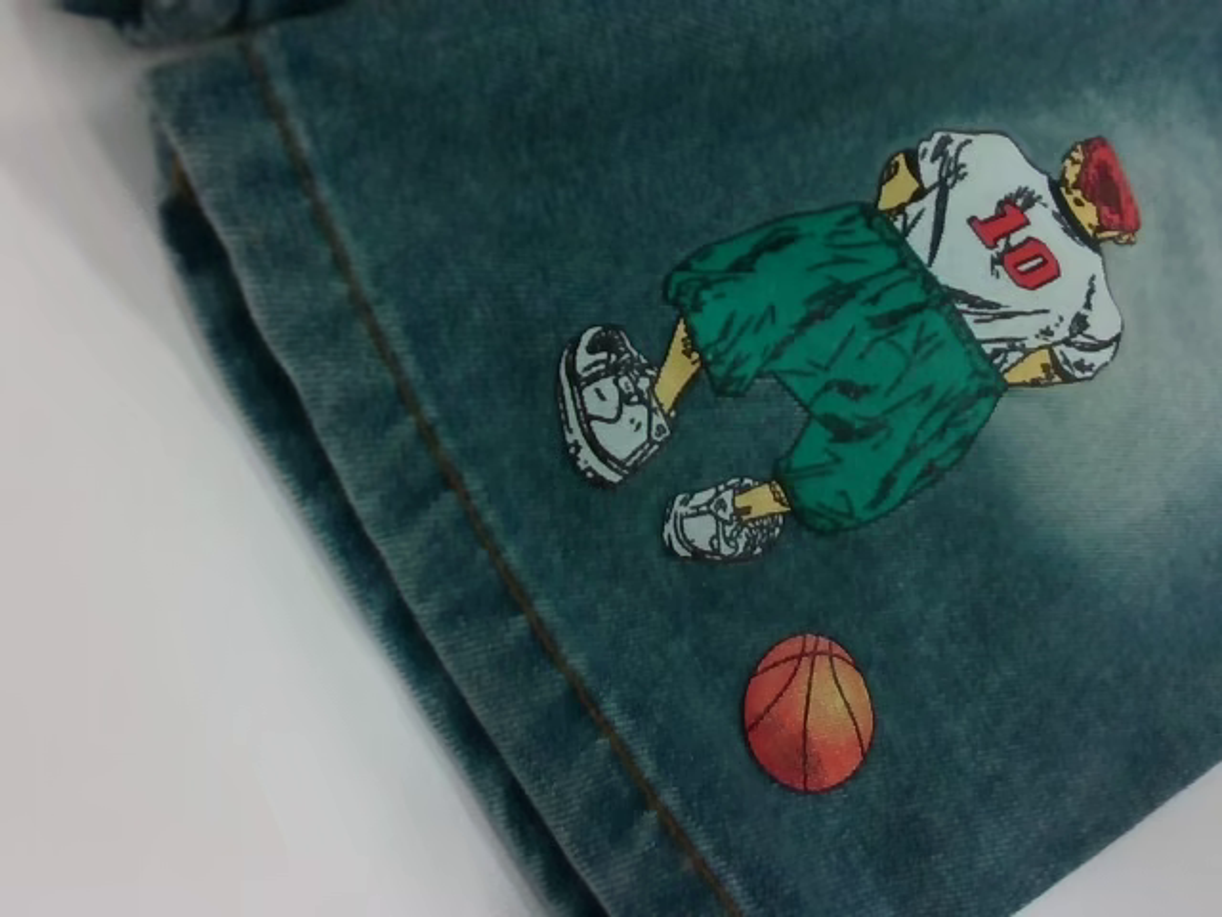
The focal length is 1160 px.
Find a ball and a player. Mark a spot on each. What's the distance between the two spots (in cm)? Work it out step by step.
Ball: pixel (808, 715), depth ≈ 20.9 cm
Player: pixel (902, 310), depth ≈ 23.3 cm
Difference across the image ≈ 7.9 cm
Depth difference = 23.3 − 20.9 = 2.4 cm
Straight-line distance = √(difference across the image² + depth difference²) = √(7.9² + 2.4²) = 8.3 cm
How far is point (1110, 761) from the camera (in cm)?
24.2
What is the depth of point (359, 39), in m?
0.181
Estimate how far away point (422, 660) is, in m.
0.181
